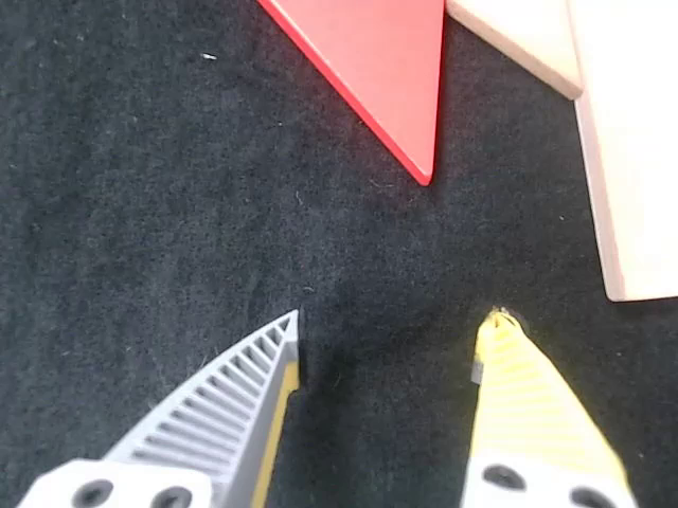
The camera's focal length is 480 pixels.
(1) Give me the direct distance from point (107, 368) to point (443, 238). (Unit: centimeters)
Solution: 10 cm
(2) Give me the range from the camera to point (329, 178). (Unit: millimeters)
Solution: 142 mm
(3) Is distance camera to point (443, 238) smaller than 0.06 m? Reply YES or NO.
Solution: NO
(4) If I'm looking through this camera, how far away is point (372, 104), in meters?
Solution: 0.14 m
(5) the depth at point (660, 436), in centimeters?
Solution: 13 cm
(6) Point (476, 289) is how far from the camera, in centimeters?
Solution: 14 cm
